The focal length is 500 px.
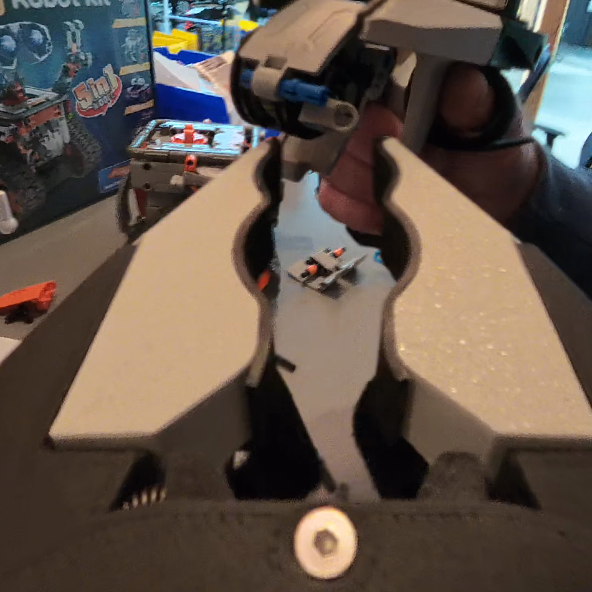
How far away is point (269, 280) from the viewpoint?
1.316ft

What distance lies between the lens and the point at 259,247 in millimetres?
103

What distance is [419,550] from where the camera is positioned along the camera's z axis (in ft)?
0.177

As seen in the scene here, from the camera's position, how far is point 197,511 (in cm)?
5.8

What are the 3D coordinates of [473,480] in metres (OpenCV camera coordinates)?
(0.021, 0.020, 0.062)

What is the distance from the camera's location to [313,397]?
344mm

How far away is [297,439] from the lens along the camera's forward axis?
0.304 m

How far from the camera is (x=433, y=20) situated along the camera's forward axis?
123mm

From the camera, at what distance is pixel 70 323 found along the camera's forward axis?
0.271 ft

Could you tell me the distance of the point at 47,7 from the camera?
1.342 ft
